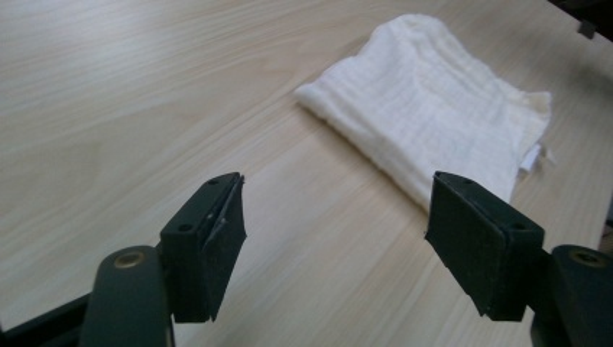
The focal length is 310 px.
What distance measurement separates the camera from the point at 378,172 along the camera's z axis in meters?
0.20

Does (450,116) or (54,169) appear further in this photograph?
(450,116)

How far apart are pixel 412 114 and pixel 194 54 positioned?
0.16 meters

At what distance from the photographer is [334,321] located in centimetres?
15.1

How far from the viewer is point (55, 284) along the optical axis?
0.13 m

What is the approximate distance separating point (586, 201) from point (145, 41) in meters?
0.34

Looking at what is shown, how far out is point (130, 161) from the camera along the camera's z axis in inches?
6.54

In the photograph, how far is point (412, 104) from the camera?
0.22 metres

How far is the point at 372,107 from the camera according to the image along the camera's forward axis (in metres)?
0.20

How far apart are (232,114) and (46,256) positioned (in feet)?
0.38

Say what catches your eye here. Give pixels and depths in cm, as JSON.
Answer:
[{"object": "cloth", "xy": [434, 114], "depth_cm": 22.4}]

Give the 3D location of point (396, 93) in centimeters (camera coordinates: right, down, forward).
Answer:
(6.2, -5.6, 21.7)

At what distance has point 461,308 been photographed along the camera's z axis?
0.562 ft

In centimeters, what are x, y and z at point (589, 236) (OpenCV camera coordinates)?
(20.0, 4.4, 22.0)

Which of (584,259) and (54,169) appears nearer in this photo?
(584,259)

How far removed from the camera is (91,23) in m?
0.21

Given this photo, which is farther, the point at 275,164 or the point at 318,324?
the point at 275,164

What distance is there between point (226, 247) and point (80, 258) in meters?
0.10
